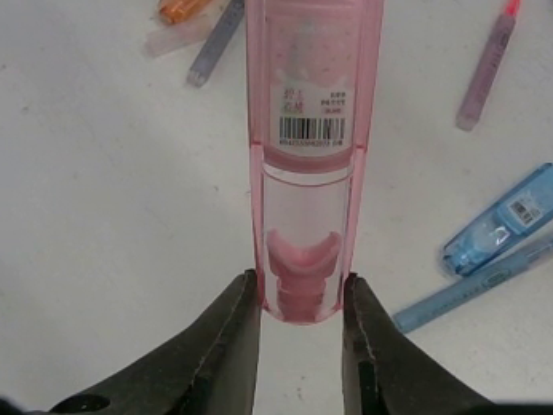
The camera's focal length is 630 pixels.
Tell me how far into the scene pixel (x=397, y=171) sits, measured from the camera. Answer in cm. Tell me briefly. That's 35.0 centimetres.
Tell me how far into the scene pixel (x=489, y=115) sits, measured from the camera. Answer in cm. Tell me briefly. That's 35.9 centimetres.
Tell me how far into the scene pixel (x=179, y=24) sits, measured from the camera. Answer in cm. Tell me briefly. That's 39.3 centimetres.
